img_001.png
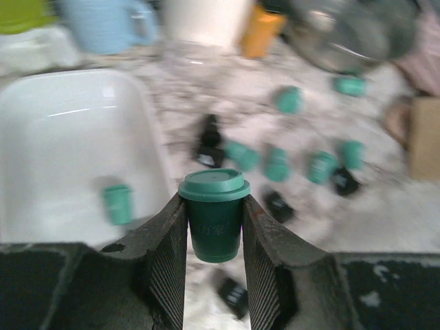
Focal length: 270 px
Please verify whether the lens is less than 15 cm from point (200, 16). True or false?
false
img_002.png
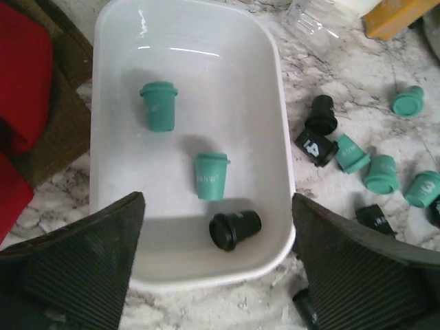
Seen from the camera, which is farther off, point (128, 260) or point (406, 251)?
point (128, 260)
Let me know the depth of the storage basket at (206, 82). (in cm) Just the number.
29.4
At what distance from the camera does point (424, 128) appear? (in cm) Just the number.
39.2
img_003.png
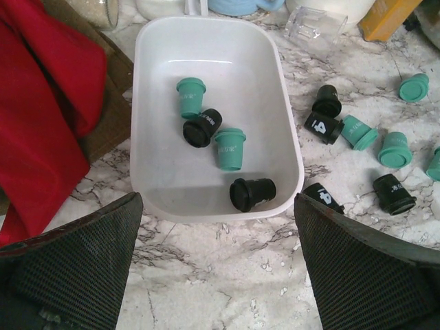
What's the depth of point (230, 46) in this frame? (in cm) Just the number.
35.2
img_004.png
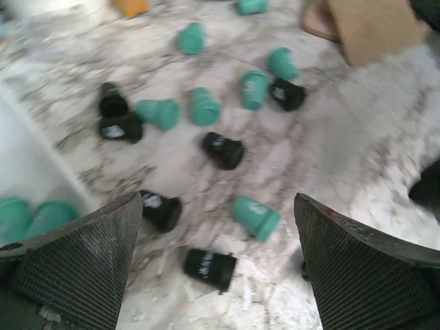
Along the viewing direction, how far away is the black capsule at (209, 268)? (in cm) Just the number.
22.5
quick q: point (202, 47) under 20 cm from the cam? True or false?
false
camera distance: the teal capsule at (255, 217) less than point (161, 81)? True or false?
true
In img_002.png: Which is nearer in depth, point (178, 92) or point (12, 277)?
point (12, 277)
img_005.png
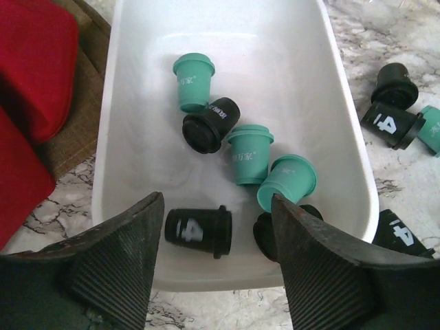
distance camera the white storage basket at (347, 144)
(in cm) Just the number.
17.6
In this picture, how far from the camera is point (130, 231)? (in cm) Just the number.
9.5
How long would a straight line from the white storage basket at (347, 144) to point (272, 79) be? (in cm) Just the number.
11.1
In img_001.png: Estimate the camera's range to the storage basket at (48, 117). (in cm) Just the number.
34.2
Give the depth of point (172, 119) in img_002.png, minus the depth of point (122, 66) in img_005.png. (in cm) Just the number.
6.5
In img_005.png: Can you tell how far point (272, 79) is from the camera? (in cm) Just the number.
25.6
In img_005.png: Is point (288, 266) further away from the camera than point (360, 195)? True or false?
false
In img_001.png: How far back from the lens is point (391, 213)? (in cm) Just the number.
42.4
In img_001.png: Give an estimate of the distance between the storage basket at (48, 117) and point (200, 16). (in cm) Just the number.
24.5
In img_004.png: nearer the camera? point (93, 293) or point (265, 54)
point (93, 293)
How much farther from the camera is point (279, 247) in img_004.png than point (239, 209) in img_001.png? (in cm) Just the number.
13.6
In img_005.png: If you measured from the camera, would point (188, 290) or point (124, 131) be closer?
point (188, 290)
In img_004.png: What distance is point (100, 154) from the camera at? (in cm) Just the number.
29.6
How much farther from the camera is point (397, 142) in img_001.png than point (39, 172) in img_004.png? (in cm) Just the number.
21.4
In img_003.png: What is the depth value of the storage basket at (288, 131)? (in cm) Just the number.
27.9
